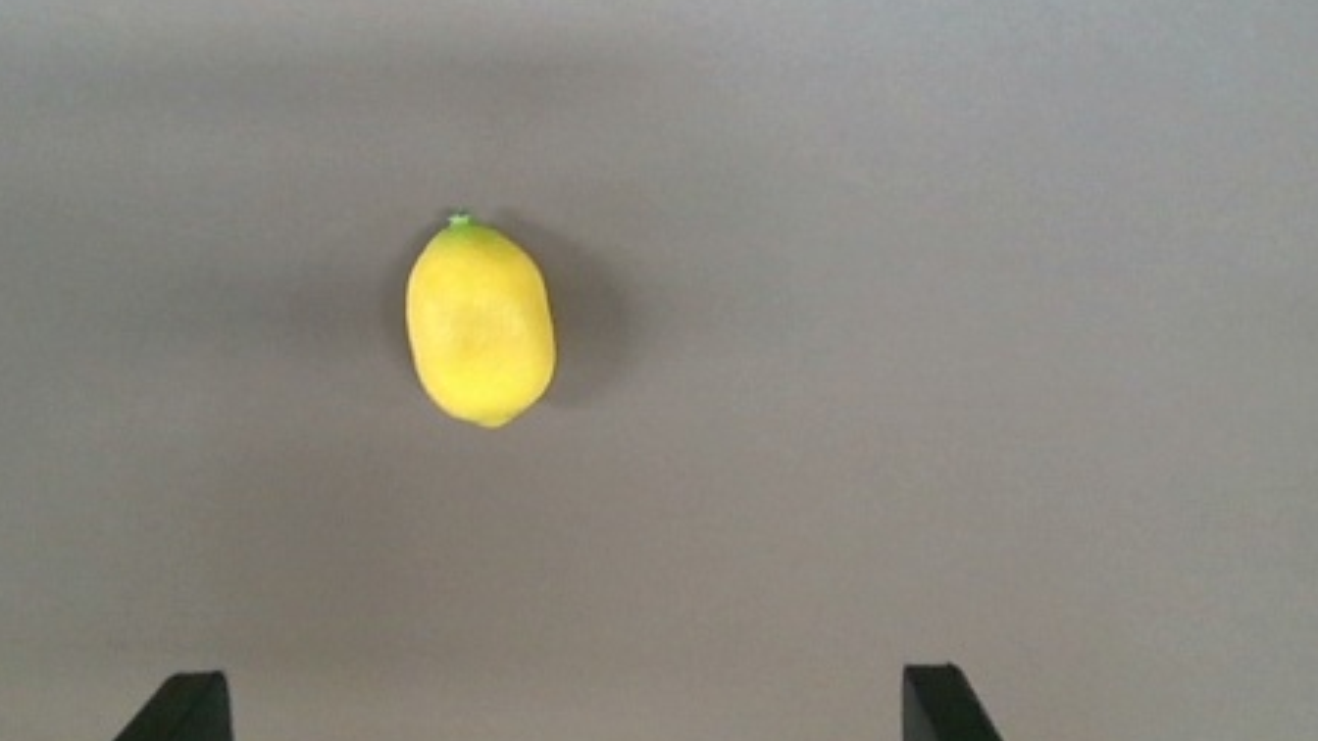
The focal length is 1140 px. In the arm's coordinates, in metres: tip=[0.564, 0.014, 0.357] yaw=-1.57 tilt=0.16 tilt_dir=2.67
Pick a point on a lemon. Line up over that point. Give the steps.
Lemon: pixel (478, 310)
Going straight down, the gripper lands at: (671, 197)
Offset right in the picture ≈ -0.077 m
Offset up in the picture ≈ -0.035 m
Picture right, in the arm's axes = (cos(yaw), sin(yaw)) = (cos(-1.57), sin(-1.57)) = (0.001, -1.000)
Picture up, in the arm's axes = (-sin(yaw), cos(yaw)) = (1.000, 0.001)
Move = offset right × picture right + offset up × picture up = -0.077 × (0.001, -1.000) + (-0.035) × (1.000, 0.001) = (-0.035, 0.077) m
Goal = tip + move = (0.564, 0.014) + (-0.035, 0.077) = (0.529, 0.091) m
Distance to move = √((-0.035)² + 0.077²) = 0.085 m
Lined up to begin with (within 0.02 m)? 0.085 ≥ 0.02, so no
